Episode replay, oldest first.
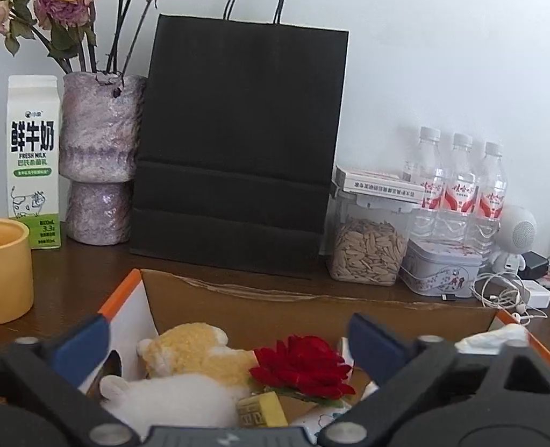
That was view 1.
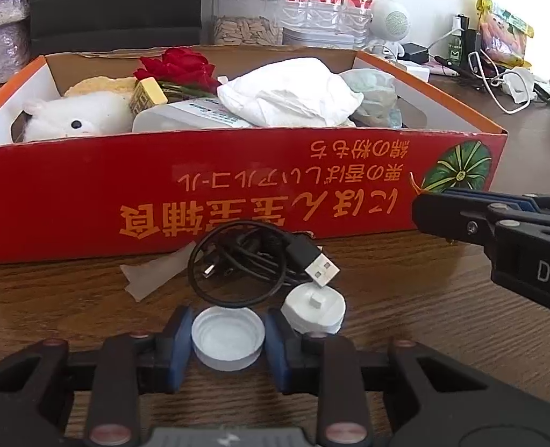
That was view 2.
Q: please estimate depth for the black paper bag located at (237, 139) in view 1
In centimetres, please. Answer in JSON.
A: {"value_cm": 49.8}
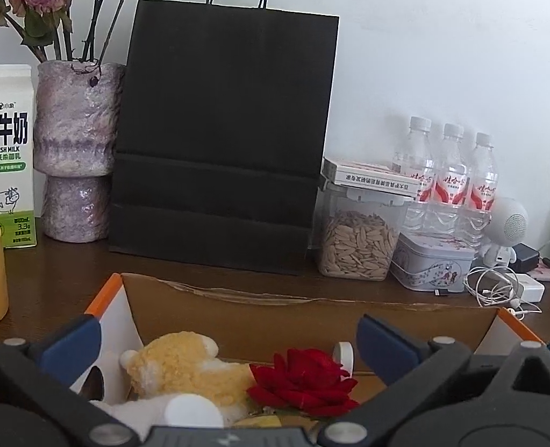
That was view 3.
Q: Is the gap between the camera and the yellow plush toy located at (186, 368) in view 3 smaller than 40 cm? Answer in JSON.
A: {"value": true}
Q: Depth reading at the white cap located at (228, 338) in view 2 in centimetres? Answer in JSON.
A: {"value_cm": 14.7}
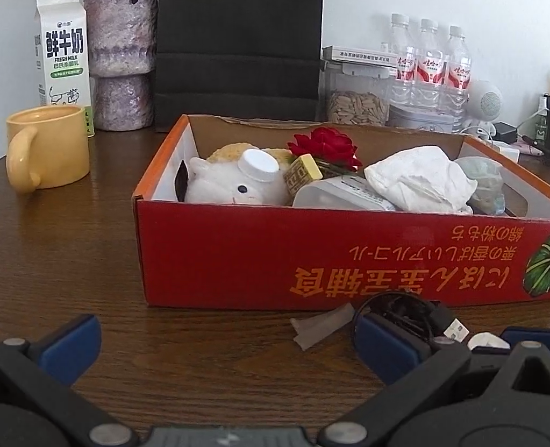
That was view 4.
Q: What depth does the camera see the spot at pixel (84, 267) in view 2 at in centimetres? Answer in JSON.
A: {"value_cm": 19.1}
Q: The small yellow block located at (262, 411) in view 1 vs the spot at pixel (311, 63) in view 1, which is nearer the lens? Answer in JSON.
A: {"value": "small yellow block located at (262, 411) in view 1"}
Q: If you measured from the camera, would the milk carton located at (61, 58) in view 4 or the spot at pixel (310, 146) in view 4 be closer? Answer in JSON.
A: {"value": "spot at pixel (310, 146) in view 4"}
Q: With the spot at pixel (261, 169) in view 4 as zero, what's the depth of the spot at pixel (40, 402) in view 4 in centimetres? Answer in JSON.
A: {"value_cm": -22.2}
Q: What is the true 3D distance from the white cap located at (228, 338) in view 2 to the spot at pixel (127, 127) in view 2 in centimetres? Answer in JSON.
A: {"value_cm": 16.7}
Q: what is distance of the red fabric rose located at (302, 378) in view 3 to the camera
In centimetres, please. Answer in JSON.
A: {"value_cm": 18.8}
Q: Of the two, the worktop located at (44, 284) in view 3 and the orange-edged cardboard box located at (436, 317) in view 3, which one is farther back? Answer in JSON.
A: {"value": "worktop"}
